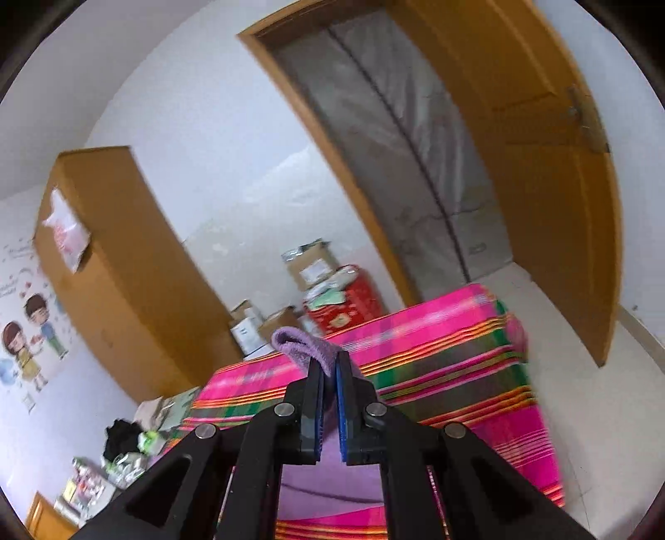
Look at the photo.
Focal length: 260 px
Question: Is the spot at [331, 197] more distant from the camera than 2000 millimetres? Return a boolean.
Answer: False

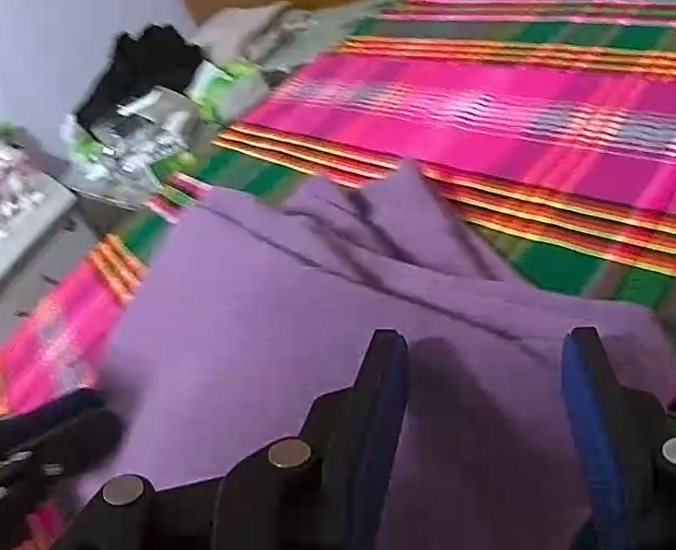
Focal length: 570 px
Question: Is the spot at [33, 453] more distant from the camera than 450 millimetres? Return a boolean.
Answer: False

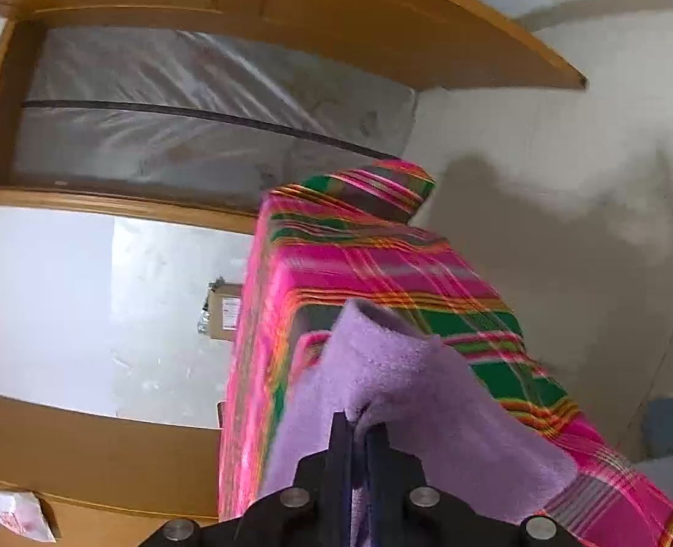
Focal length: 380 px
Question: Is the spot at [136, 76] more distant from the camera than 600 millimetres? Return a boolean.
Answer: True

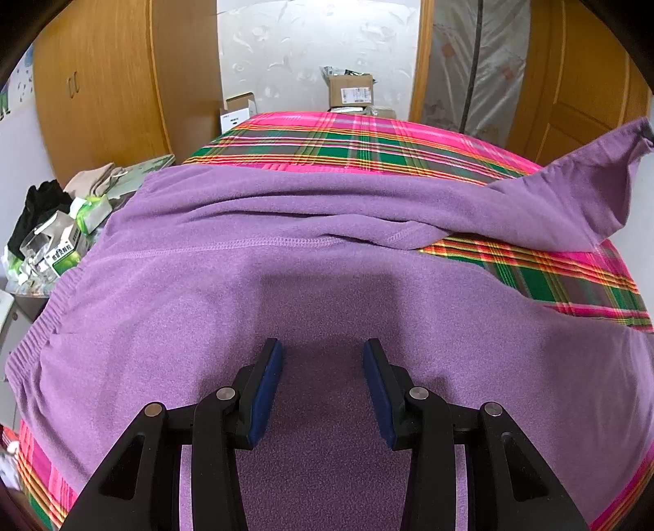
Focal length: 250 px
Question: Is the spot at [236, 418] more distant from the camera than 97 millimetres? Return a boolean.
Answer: False

